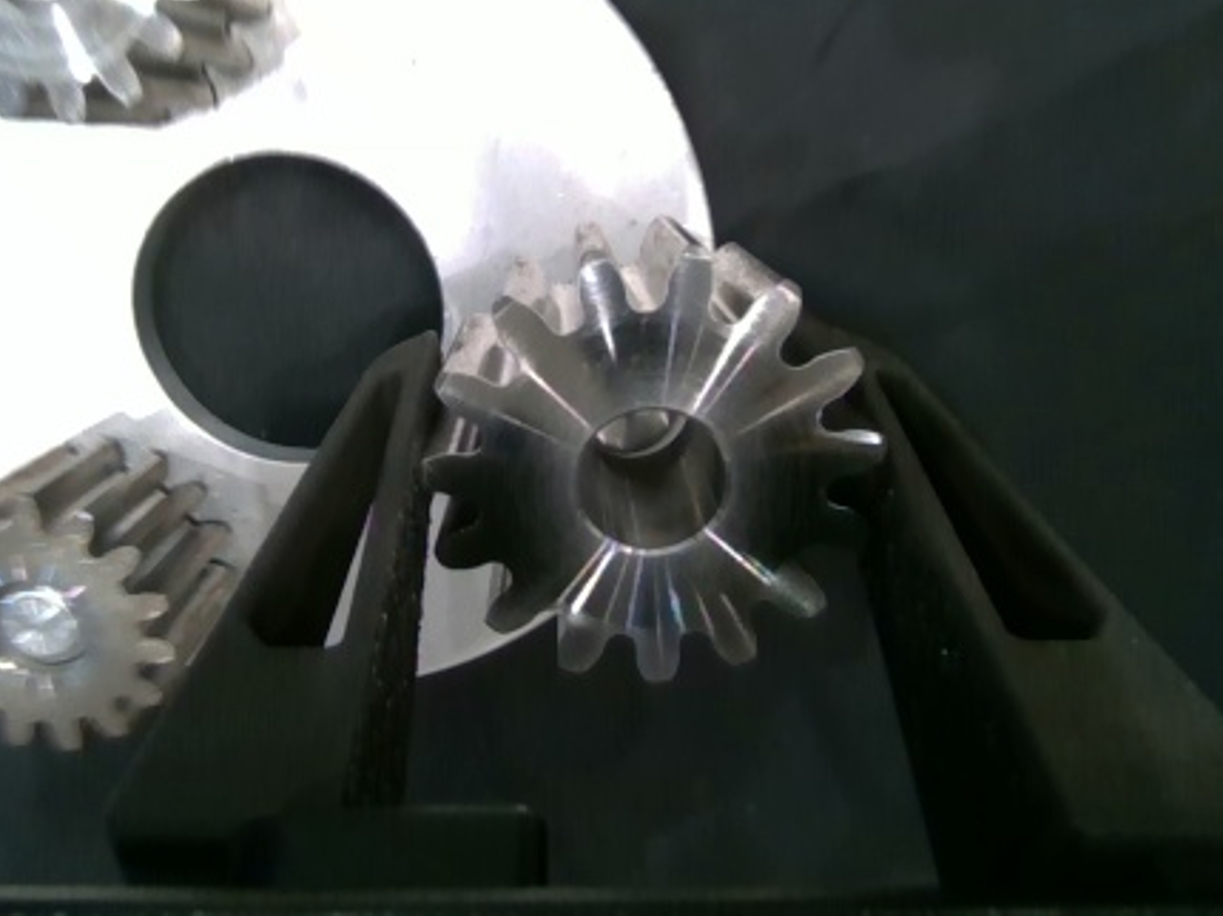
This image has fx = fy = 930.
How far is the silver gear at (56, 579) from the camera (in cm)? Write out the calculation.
True size: about 4.0 cm
Edges: (3, 482), (132, 716)
Size in pixels = sqrt((132 - 3)^2 + (716 - 482)^2) = 267 px
Depth = focal length * true size / size in pixels = 930 * 4.0 / 267 = 13.9 cm
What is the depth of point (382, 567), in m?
0.08
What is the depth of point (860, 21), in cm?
14.0
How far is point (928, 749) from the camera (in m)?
0.09
